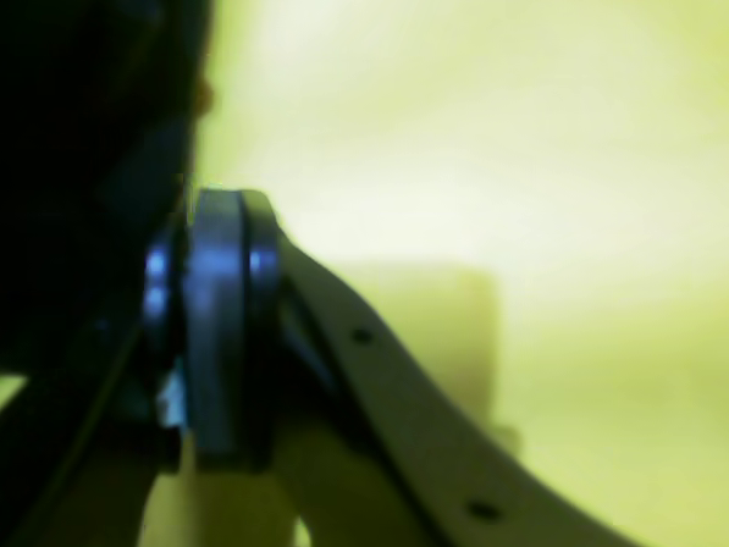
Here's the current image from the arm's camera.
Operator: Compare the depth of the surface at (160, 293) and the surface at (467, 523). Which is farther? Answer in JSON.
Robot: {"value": "surface at (160, 293)"}
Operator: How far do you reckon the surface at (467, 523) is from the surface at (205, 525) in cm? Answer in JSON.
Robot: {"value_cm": 9.5}
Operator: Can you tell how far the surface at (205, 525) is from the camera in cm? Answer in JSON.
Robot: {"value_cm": 13.8}
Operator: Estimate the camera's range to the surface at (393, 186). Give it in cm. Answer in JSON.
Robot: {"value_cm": 13.6}
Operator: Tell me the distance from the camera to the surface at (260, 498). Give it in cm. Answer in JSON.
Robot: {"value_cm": 13.8}
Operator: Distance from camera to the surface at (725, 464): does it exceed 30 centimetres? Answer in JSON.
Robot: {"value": false}
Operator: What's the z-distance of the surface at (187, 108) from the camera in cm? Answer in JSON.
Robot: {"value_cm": 12.5}
